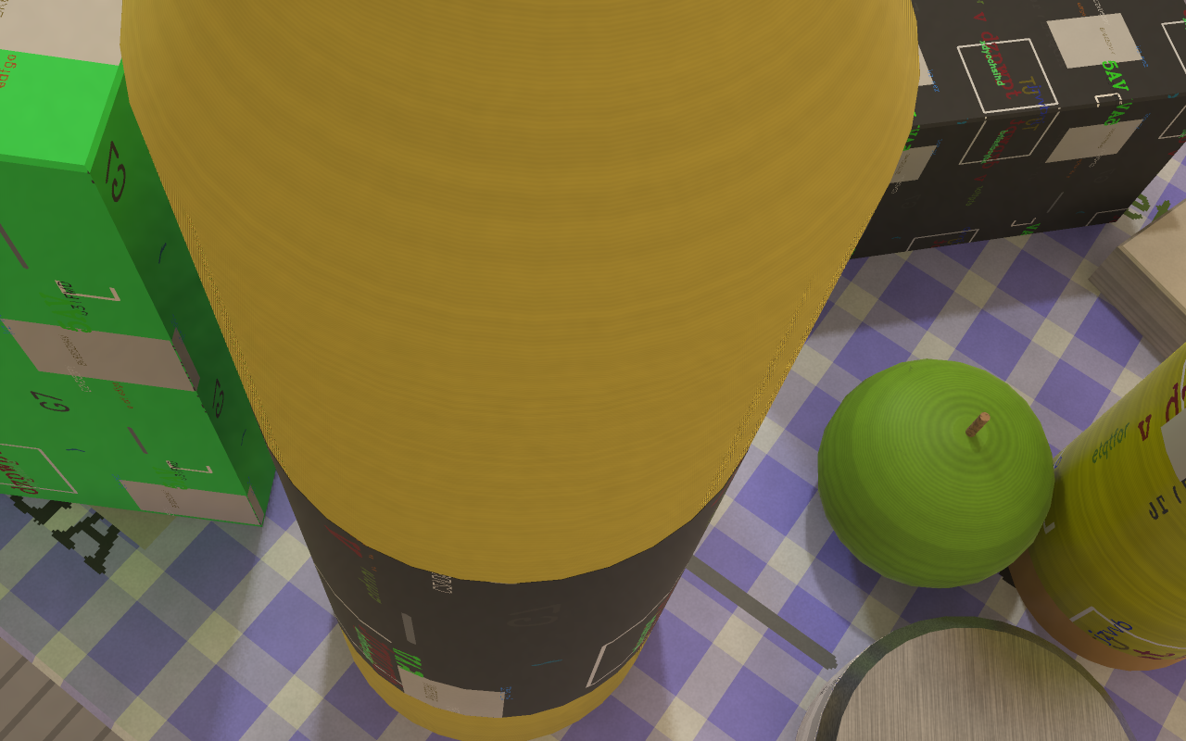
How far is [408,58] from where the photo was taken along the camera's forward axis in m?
0.103

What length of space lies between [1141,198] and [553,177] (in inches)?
14.58

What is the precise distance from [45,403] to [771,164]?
218mm

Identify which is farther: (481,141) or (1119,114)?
(1119,114)

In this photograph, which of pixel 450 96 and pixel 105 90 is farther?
pixel 105 90

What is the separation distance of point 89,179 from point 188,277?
0.187 ft

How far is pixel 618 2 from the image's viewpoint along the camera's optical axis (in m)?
0.100

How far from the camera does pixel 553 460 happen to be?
0.473 feet

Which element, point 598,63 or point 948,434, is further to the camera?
point 948,434

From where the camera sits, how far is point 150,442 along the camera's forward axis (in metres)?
0.296

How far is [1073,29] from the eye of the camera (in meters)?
0.359

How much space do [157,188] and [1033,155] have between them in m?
0.252

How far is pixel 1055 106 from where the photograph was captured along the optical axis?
346 mm

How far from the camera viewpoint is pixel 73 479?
12.90 inches

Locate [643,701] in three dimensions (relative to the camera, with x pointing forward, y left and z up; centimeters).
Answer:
(33.7, -1.4, -8.9)

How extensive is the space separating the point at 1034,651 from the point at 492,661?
6.02 inches

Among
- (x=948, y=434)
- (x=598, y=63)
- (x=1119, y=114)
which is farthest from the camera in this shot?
(x=1119, y=114)

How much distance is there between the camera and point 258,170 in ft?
0.378

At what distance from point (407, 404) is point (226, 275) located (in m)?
0.023

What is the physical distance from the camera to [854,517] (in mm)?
326

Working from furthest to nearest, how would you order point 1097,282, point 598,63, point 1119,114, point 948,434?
1. point 1097,282
2. point 1119,114
3. point 948,434
4. point 598,63

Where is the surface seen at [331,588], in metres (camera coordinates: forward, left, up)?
(0.250, 0.052, -0.044)

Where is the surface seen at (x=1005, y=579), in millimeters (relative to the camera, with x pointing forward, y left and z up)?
(361, -119, -60)
